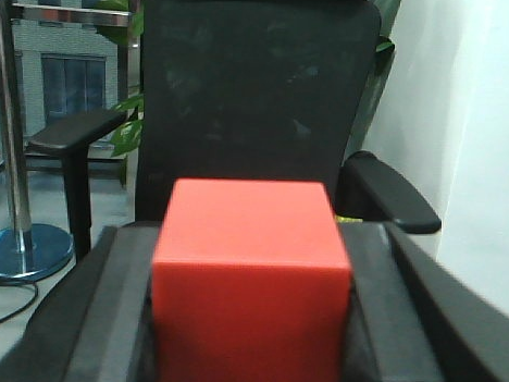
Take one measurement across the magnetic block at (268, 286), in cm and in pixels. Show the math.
Real span ≈ 2.9 cm
Edge pixels: (152, 286), (349, 286)
Span in the image = 349 − 152 = 197 px
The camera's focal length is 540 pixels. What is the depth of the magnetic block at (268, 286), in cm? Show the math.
Distance = focal length × real span ÷ span in the image = 540 × 2.9 ÷ 197 = 7.9 cm
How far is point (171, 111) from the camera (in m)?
1.111
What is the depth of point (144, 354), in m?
0.073
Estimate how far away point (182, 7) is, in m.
1.097
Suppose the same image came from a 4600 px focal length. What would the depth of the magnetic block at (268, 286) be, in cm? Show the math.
Distance = focal length × real span ÷ span in the image = 4600 × 2.9 ÷ 197 = 67.7 cm
